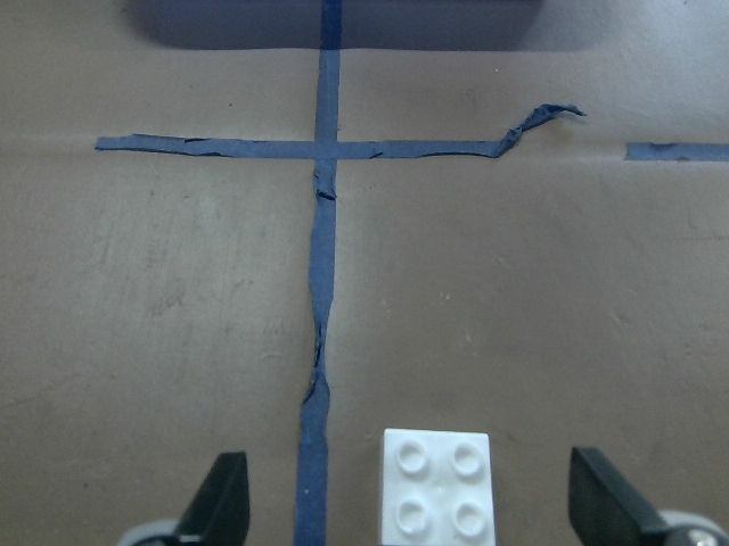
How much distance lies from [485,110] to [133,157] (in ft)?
0.528

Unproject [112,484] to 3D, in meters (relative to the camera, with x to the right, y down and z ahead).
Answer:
(-0.084, 0.069, 0.169)

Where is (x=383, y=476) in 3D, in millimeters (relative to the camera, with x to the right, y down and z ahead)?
(3, 61, 155)

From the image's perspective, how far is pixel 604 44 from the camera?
0.269m

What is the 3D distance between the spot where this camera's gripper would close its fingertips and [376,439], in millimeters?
20

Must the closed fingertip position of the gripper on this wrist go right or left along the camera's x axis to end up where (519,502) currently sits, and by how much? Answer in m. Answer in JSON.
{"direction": "right", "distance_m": 0.037}

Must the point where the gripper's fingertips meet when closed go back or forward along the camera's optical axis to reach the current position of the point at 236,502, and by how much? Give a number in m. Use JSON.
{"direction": "back", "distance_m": 0.026}

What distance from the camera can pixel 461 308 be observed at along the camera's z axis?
20.0 cm

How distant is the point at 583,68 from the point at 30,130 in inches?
10.39

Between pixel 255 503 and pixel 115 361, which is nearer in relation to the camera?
pixel 255 503

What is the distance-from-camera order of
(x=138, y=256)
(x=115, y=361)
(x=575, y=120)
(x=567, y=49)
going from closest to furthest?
(x=115, y=361) → (x=138, y=256) → (x=575, y=120) → (x=567, y=49)

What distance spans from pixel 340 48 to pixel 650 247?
173 millimetres

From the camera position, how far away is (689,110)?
248 mm

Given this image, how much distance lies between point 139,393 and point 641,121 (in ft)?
0.798

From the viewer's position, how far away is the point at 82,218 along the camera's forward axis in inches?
8.51

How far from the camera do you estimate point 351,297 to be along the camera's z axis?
0.201 meters

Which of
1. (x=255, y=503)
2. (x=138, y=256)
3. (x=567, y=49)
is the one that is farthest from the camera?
(x=567, y=49)

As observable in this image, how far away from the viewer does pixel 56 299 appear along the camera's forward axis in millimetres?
199

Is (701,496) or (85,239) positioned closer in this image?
(701,496)

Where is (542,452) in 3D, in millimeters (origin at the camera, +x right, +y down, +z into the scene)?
(57, 61, 175)

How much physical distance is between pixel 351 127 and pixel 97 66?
13.1 centimetres

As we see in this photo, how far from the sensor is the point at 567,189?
0.742 feet

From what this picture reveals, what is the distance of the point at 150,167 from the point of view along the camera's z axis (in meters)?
0.229

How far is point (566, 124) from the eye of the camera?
0.243 m

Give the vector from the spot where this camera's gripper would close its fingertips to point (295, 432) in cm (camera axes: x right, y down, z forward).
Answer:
(-3.6, -0.5, 1.8)

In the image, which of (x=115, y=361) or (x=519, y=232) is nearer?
(x=115, y=361)

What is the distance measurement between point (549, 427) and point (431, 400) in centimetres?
4.1
